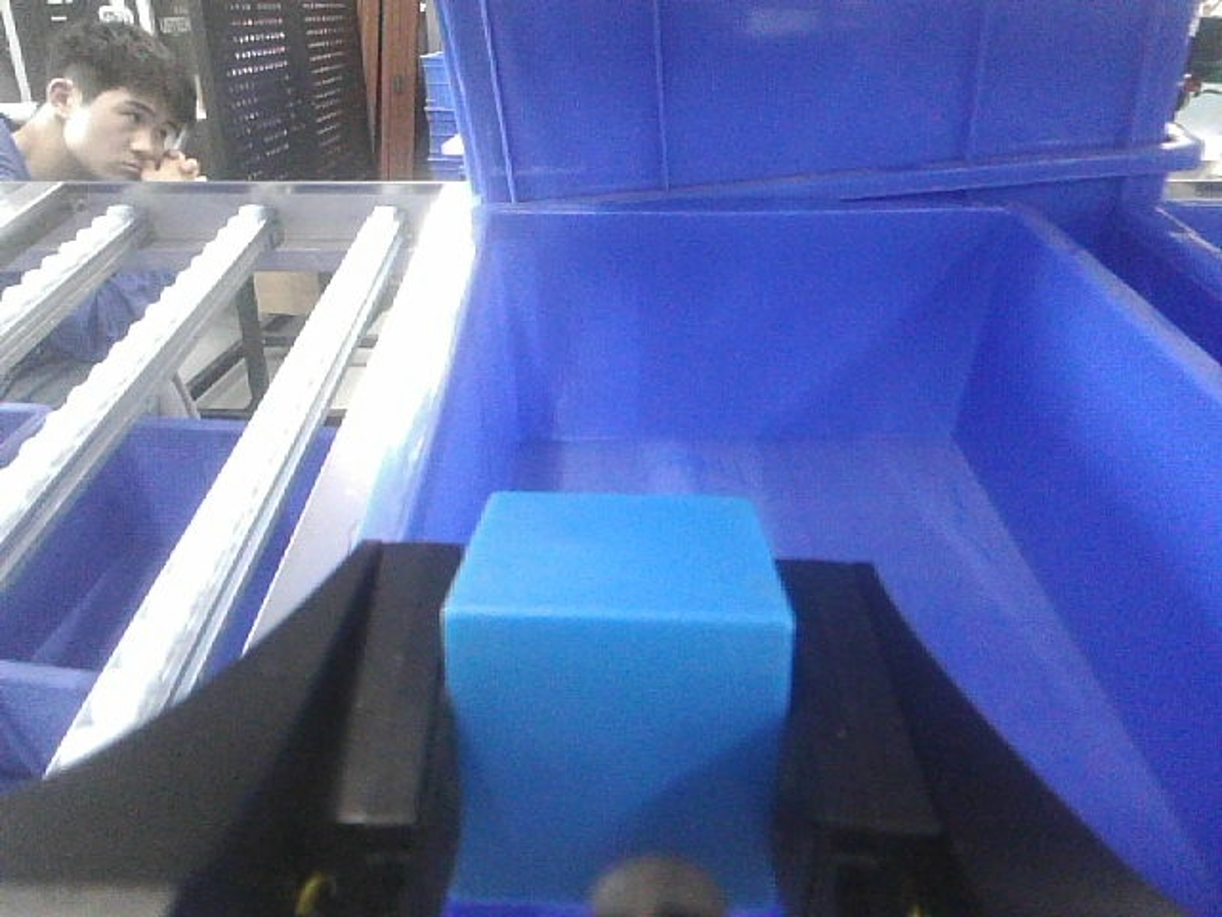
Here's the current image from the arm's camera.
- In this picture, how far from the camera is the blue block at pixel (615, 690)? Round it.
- 4 in
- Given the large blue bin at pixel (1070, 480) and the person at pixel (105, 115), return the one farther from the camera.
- The person
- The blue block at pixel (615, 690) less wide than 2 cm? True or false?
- False
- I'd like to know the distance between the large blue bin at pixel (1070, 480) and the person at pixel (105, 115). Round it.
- 54 in
